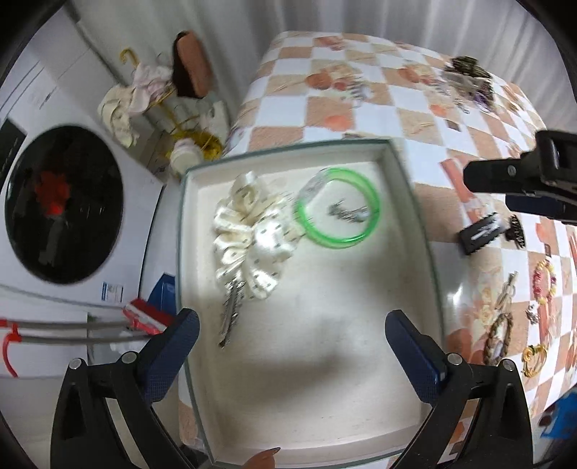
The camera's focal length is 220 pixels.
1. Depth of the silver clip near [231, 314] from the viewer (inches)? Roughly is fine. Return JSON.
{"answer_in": 7}
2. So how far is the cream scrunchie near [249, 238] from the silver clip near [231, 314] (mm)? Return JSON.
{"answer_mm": 67}
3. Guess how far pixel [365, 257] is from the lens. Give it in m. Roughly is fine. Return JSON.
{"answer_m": 0.19}
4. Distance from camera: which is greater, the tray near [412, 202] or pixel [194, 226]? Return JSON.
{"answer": "pixel [194, 226]"}
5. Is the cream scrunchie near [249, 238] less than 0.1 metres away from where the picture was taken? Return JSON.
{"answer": false}
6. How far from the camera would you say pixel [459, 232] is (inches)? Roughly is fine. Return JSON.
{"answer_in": 7}
